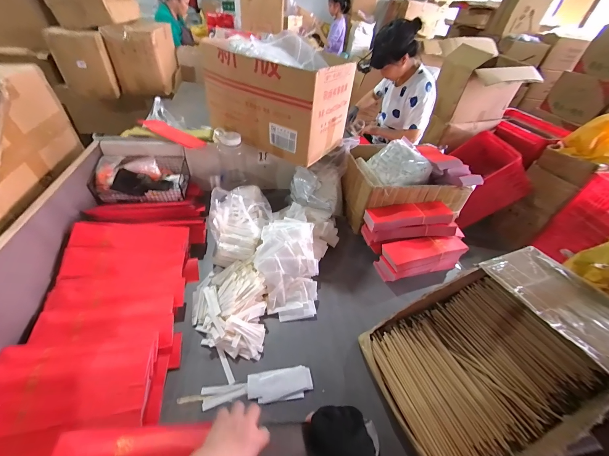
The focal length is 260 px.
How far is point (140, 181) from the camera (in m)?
0.839
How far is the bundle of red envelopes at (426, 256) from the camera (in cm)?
83.4
